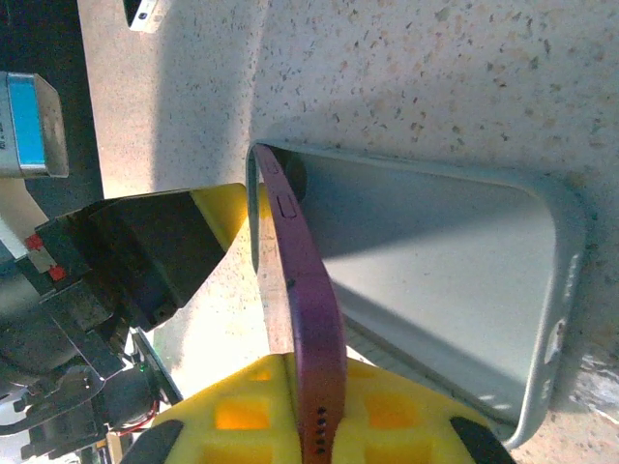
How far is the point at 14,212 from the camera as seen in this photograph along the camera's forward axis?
15.2cm

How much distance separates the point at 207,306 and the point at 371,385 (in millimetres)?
254

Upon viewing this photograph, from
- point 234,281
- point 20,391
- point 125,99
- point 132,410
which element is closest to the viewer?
point 20,391

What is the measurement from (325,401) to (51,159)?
16.6 centimetres

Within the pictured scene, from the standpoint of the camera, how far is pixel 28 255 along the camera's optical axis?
0.144 m

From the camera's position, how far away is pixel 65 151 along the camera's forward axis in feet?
0.596

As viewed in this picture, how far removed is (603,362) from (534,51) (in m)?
0.076

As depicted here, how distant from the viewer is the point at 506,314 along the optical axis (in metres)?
0.103

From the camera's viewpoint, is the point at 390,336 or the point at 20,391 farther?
the point at 20,391

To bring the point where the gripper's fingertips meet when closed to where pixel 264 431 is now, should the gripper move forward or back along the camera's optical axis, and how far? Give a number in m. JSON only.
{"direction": "back", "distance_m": 0.033}

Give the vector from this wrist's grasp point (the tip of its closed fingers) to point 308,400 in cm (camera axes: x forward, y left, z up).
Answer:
(-3.2, 0.2, 0.8)

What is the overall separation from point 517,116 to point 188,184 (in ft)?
0.826

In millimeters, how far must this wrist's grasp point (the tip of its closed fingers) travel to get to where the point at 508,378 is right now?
56

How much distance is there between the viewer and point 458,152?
4.34 inches

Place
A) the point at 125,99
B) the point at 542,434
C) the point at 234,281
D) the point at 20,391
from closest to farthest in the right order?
the point at 542,434 < the point at 20,391 < the point at 234,281 < the point at 125,99

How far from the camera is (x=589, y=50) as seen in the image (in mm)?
82

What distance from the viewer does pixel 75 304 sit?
147 millimetres

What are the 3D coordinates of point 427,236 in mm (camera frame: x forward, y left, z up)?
(121, -37, 0)

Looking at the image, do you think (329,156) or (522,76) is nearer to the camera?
(522,76)

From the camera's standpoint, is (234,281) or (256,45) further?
(234,281)

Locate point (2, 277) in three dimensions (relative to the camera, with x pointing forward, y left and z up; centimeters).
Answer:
(16.1, 13.3, -1.8)

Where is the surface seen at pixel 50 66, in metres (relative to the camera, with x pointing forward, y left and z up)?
(0.616, 0.428, 0.279)

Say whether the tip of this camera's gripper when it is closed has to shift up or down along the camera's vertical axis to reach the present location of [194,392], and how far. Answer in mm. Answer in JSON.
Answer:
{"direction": "down", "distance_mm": 125}

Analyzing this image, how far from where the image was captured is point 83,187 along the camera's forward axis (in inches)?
26.78

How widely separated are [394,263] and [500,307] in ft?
0.130

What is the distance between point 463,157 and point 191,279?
5.32 inches

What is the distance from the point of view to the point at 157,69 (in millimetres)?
318
